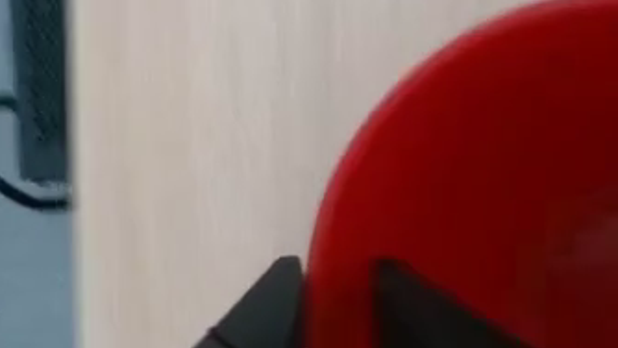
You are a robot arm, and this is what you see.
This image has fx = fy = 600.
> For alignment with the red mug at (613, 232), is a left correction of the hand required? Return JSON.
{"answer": false}
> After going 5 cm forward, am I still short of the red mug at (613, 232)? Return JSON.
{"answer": false}
